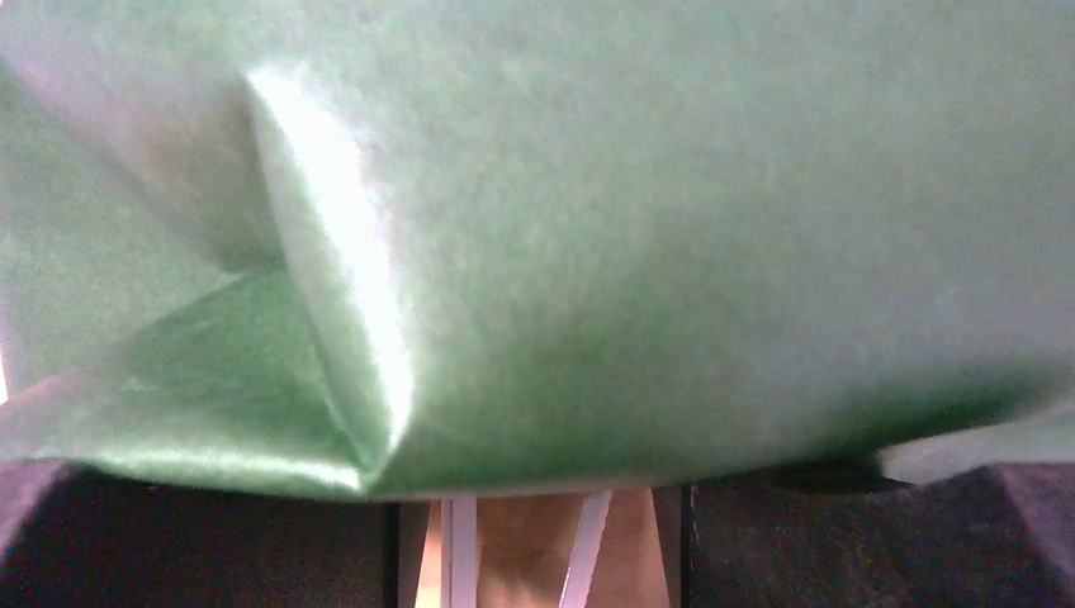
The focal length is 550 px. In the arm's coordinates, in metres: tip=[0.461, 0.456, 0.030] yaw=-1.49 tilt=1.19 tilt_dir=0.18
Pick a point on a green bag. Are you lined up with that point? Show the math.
Green bag: at (508, 246)
Where the gripper would land, going straight down: (542, 369)
Error right in the picture: about 0.021 m, after correcting for the viewing angle (in raw pixels, the point is left of the landing spot)
Error up in the picture: about -0.004 m
Picture right, in the arm's axes = (cos(yaw), sin(yaw)) = (cos(-1.49), sin(-1.49)) = (0.081, -0.997)
Picture up, in the arm's axes = (-sin(yaw), cos(yaw)) = (0.997, 0.081)
Move = error right * picture right + error up * picture up = 0.021 * (0.081, -0.997) + (-0.004) * (0.997, 0.081) = (-0.002, -0.021) m
New position = tip + move = (0.461, 0.456) + (-0.002, -0.021) = (0.459, 0.435) m
Distance to move = sqrt((-0.002)^2 + (-0.021)^2) = 0.021 m
Lined up (within 0.02 m)? 0.021 >= 0.02, so no
